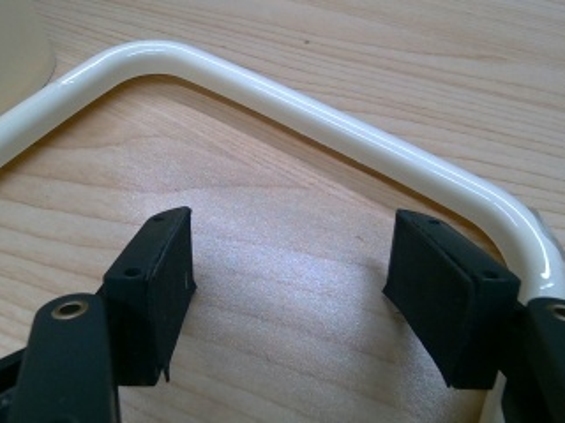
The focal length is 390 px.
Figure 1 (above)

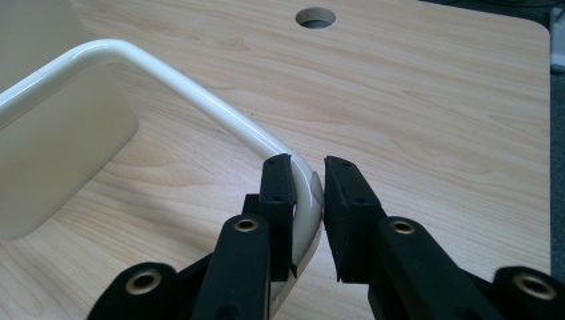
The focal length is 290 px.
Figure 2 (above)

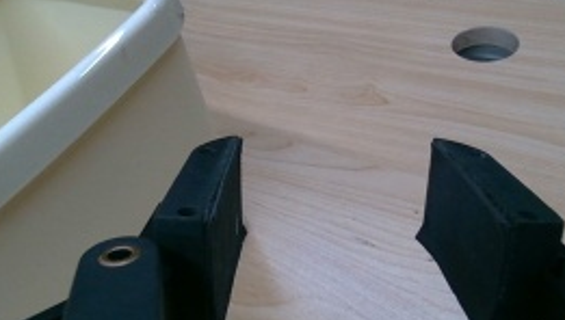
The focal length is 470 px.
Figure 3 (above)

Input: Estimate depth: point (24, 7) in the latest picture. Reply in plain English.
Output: 26.3 centimetres, roughly.
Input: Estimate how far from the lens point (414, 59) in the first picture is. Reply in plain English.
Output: It's 16.2 centimetres away.
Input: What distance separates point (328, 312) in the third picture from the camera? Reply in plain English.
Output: 24.0 centimetres.
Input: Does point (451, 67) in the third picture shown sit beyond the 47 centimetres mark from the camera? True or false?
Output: false
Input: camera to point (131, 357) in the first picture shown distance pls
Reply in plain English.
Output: It's roughly 6.4 centimetres from the lens.
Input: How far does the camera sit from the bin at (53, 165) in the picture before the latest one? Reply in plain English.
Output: The camera is 20.5 centimetres from the bin at (53, 165) in the picture before the latest one.
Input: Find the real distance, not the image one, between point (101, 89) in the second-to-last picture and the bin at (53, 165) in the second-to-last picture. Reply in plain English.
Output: About 6.5 centimetres.
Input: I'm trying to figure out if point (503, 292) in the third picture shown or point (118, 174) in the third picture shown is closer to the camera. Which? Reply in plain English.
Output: It looks like point (503, 292) in the third picture shown is nearer.
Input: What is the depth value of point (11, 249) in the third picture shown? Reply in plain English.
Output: Roughly 16.1 centimetres.
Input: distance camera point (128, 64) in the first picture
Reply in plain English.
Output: It's roughly 13.9 centimetres from the lens.
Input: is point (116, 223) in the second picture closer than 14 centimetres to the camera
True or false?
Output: false
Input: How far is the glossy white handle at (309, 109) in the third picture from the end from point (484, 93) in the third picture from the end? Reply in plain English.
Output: It comes to 7.5 centimetres.
